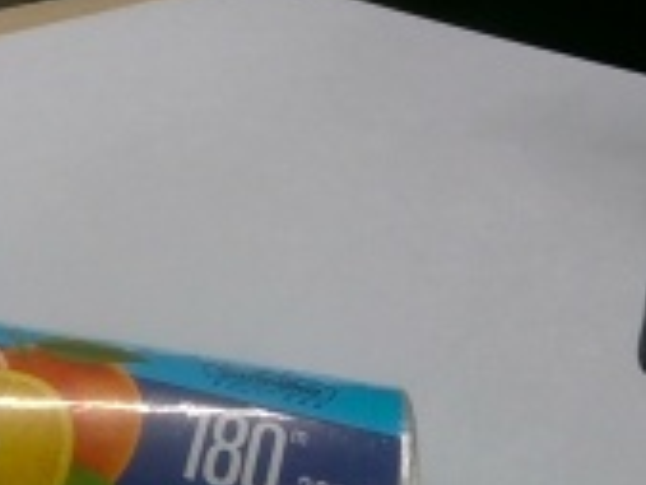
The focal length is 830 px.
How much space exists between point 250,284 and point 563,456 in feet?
0.389

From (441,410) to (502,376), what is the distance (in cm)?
3.2

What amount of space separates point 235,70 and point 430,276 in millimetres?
228

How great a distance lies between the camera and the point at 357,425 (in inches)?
7.16

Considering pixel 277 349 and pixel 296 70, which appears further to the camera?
pixel 296 70

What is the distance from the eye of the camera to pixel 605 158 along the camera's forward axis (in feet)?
1.554

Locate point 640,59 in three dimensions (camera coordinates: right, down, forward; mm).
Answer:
(324, -193, 915)

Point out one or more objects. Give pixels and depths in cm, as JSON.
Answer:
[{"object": "roll", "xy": [112, 460], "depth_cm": 16.8}]

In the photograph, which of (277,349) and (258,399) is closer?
(258,399)

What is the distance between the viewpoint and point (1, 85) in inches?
17.39

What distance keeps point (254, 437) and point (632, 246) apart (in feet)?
0.869

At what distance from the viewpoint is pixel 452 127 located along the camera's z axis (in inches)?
18.87

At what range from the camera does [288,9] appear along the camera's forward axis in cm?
64.3

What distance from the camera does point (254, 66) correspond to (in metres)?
0.521

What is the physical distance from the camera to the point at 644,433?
0.937 ft

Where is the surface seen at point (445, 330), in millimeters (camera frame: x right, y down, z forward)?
(42, 31, 316)

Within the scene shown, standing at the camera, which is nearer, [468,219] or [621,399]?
[621,399]

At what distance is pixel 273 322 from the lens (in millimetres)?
300
